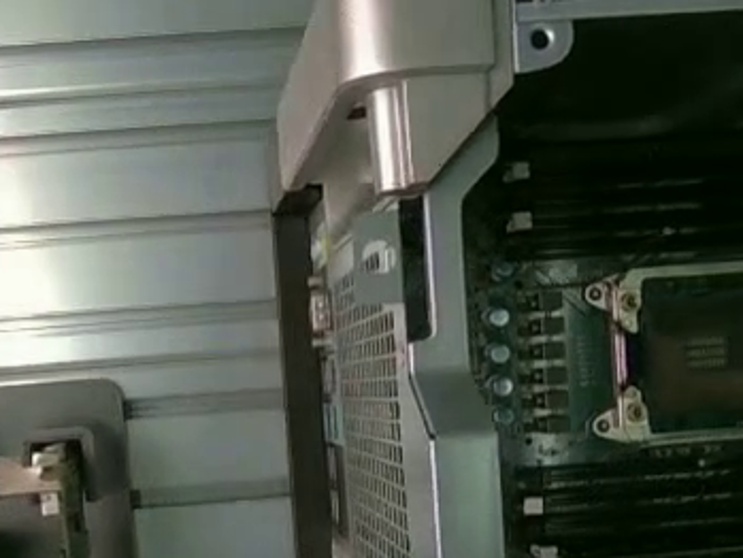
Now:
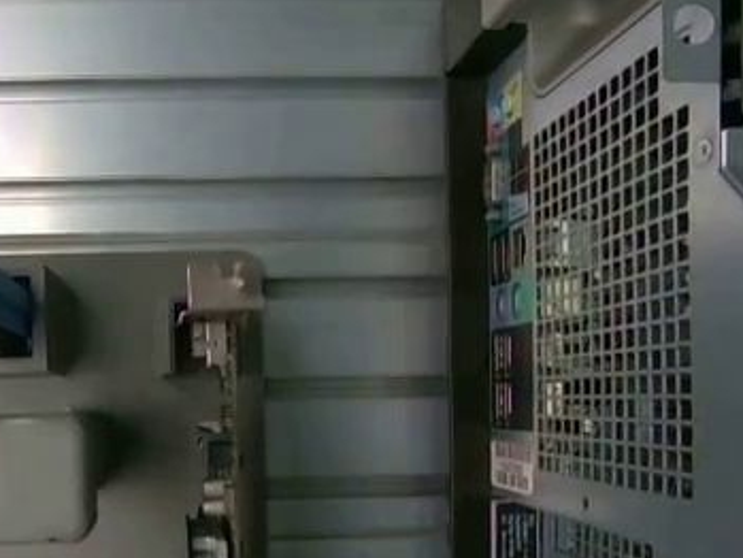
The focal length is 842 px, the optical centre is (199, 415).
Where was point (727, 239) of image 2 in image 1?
[414, 437]
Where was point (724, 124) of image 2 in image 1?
[410, 338]
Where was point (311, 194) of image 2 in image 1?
[164, 324]
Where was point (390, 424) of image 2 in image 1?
[247, 525]
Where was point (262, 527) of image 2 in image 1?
out of view
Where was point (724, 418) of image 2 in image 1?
out of view
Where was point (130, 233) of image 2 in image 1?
[4, 368]
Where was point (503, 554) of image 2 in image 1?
out of view
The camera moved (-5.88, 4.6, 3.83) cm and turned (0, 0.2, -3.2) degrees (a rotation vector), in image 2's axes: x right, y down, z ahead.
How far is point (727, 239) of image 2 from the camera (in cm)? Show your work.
Match in image 1: (414, 437)
Lens distortion: small
Without the rotation = (414, 437) rotated by (0, -0.2, 3.2) degrees = (409, 449)
Shift in x = 409 - 727 = -318 px
Pixels from centre = 409 - 199 = 210 px
Depth = (focal length * move right - pixels from centre * move ahead) / shift = (842 * (-5.88) - 210 * 3.83) / (-318) = (-4950.96 - 804.3) / (-318) = -5755.26 / (-318) = 18.1 cm
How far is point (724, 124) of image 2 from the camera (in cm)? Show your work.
Match in image 1: (410, 338)
Lens distortion: too large to triangulate
Depth by eye: about 18.0 cm
